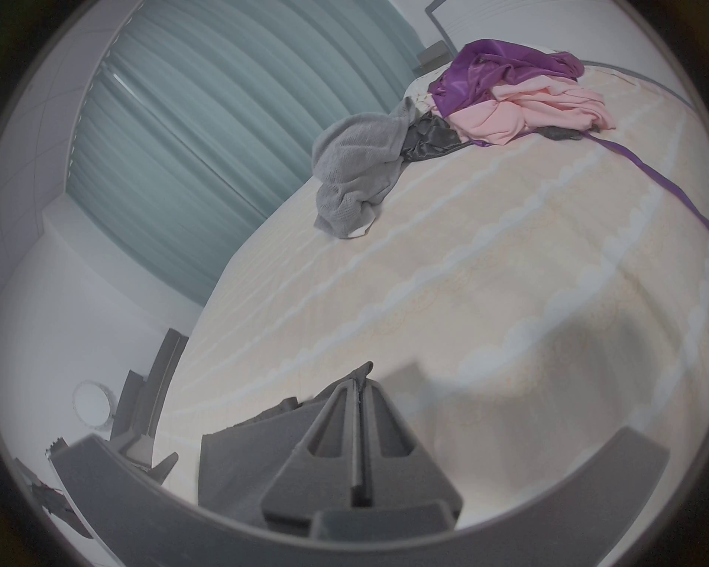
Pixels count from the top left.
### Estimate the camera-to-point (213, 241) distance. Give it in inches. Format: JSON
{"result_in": 60.5}

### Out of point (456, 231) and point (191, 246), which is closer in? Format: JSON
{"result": "point (456, 231)"}

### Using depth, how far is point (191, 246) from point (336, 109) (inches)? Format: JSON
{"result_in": 68.6}

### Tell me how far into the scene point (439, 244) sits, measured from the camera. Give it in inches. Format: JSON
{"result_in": 6.1}

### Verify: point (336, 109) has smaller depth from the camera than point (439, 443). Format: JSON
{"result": false}

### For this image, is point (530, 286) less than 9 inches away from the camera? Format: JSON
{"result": true}

